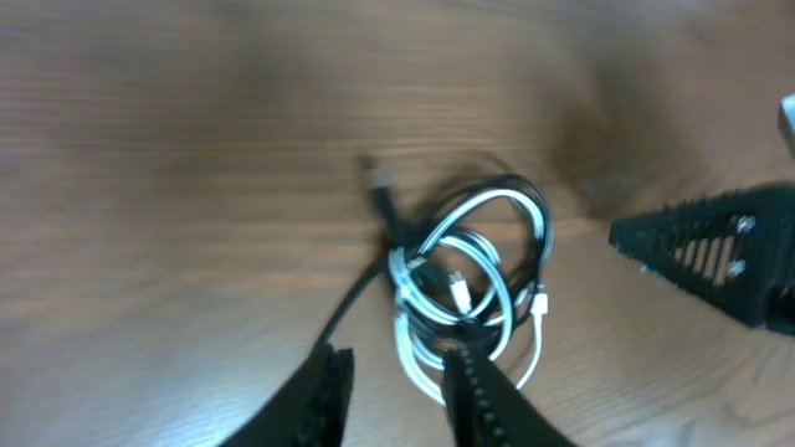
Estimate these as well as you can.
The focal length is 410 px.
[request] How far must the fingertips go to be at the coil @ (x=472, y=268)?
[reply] 19.8 centimetres.
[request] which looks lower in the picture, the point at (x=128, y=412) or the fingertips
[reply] The point at (x=128, y=412).
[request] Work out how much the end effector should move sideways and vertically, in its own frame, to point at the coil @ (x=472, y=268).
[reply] Right by 5.1 centimetres, down by 8.2 centimetres.
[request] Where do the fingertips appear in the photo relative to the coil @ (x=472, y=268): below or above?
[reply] Below.
